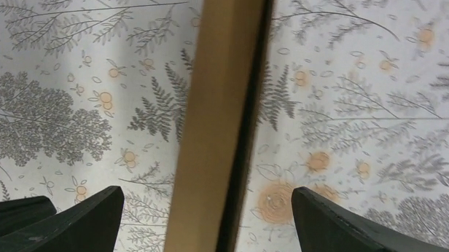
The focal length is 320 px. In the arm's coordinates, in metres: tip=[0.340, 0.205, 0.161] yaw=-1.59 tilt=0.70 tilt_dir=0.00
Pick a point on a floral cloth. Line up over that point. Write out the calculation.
Floral cloth: at (45, 58)
Spot straight below the gripper: (208, 179)
Gap right in the picture ≈ -0.154 m
Gap up in the picture ≈ 0.081 m
Picture right, in the arm's axes = (cos(yaw), sin(yaw)) = (cos(-1.59), sin(-1.59)) = (-0.019, -1.000)
Picture up, in the arm's axes = (-sin(yaw), cos(yaw)) = (1.000, -0.019)
Move = gap right × picture right + gap up × picture up = -0.154 × (-0.019, -1.000) + 0.081 × (1.000, -0.019) = (0.084, 0.152) m
New position = tip + move = (0.340, 0.205) + (0.084, 0.152) = (0.424, 0.357) m
Distance to move = √(0.084² + 0.152²) = 0.174 m
Lined up to begin with (within 0.02 m)? 0.174 ≥ 0.02, so no
